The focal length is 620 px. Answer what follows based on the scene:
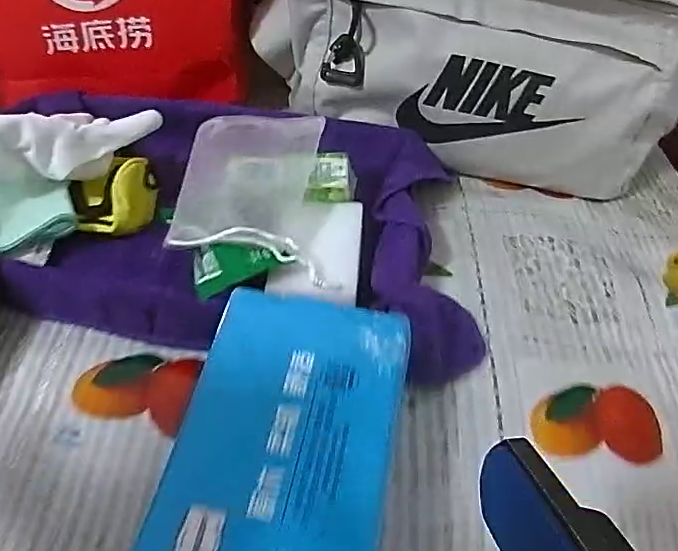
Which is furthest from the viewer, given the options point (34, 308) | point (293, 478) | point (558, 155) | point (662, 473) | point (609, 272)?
point (558, 155)

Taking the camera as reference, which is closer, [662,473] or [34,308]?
[662,473]

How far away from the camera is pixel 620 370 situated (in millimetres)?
347

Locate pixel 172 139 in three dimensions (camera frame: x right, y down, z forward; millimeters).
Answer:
(-133, -111, 478)

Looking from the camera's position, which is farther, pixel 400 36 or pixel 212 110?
pixel 212 110

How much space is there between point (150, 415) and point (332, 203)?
6.72 inches

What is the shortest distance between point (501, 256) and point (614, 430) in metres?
0.148

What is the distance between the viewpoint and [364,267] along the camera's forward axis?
1.199 feet

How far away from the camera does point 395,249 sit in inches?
14.31

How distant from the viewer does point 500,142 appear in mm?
449

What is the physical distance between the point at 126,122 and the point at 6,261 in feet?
0.437

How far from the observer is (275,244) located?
34.4cm

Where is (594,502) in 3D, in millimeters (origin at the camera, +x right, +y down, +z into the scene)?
(134, 114, 282)

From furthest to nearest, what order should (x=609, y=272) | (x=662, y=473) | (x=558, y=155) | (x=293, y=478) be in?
(x=558, y=155), (x=609, y=272), (x=662, y=473), (x=293, y=478)

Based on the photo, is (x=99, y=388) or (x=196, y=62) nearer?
(x=99, y=388)

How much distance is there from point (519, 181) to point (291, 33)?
0.215m

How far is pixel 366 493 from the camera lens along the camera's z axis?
221 millimetres

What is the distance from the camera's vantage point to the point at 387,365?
26.7cm

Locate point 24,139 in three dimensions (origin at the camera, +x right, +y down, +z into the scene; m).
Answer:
(-0.202, -0.090, 0.357)

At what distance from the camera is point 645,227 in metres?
0.458

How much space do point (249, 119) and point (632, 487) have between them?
326mm

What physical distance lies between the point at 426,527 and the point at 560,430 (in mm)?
95

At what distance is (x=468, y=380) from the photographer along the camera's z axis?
33.5 cm
